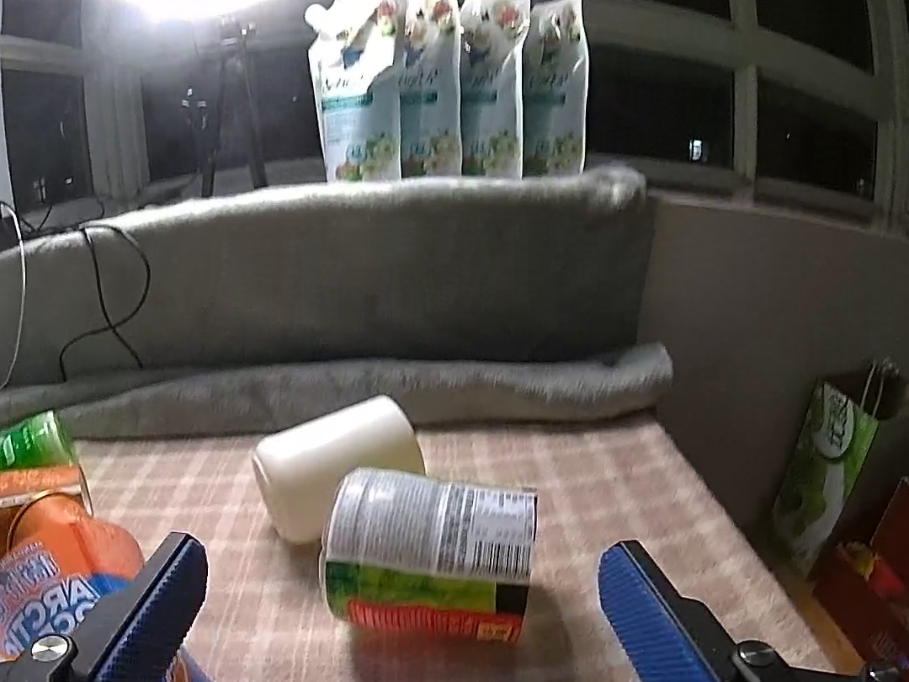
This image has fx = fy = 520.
### what depth is the labelled can at pixel <421, 553> at
Use inches.
8.6

### what depth is the green can at pixel <38, 443> at
Use inches.
13.6

### Jaw opening for the labelled can at pixel <421, 553> (inches)?
3.6

### Between the green can at pixel <38, 443> and the labelled can at pixel <421, 553>, what's the distance (inches)?
13.0

